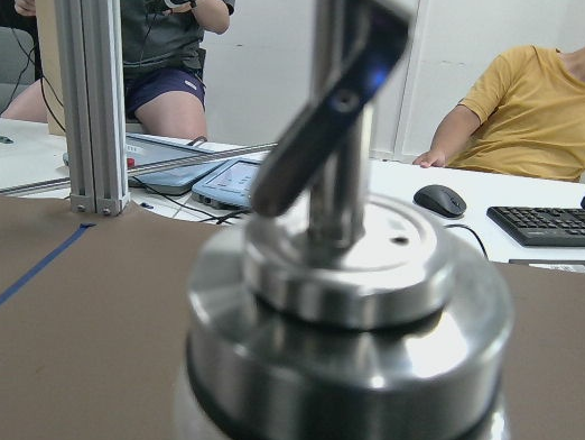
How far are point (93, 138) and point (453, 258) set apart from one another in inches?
20.39

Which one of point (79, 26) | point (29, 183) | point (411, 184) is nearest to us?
point (79, 26)

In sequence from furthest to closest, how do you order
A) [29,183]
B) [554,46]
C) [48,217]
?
[554,46], [29,183], [48,217]

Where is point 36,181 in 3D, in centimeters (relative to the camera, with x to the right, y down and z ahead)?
(-50.1, -7.6, 99.4)

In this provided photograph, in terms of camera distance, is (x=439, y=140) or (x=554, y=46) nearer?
(x=439, y=140)

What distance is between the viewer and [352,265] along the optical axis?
6.19 inches

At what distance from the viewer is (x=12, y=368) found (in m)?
0.383

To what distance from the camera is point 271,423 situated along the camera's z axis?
0.156 m

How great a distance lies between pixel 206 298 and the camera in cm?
16.8

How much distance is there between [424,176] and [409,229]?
1040 mm

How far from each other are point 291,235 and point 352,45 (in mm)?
62

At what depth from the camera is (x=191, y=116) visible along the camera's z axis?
1.478 m

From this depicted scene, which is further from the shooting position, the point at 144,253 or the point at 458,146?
the point at 458,146

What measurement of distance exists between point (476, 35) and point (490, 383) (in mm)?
2384

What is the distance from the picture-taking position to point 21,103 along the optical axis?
1.458 metres

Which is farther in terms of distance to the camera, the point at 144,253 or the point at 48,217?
the point at 48,217

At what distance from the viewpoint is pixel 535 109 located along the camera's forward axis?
1.475m

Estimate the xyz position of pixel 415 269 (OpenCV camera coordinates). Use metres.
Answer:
(0.037, 0.015, 0.157)

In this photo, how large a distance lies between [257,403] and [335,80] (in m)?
0.096

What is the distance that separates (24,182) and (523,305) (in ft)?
2.925

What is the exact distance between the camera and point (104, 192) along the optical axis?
2.019ft

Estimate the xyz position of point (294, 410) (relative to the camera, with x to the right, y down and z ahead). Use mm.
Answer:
(0, 55, 151)

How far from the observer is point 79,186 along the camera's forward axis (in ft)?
2.025
